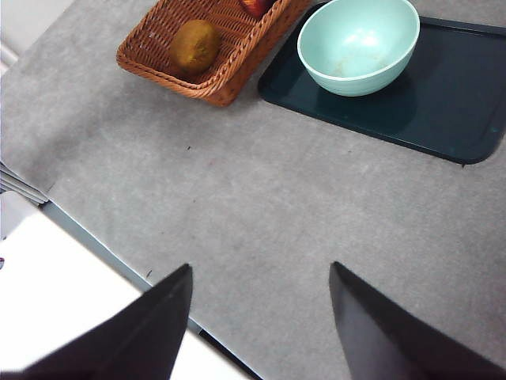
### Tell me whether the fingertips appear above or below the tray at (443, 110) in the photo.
below

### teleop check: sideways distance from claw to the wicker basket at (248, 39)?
left by 1.2 centimetres

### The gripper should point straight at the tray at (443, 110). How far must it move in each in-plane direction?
right by 18.2 centimetres and up by 1.6 centimetres

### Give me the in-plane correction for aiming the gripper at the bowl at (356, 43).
right by 11.3 centimetres and up by 7.9 centimetres

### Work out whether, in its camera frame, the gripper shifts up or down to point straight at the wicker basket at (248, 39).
up

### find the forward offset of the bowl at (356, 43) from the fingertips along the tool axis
34.9 centimetres

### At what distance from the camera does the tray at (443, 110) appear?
35.3 centimetres

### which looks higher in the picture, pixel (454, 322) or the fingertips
the fingertips

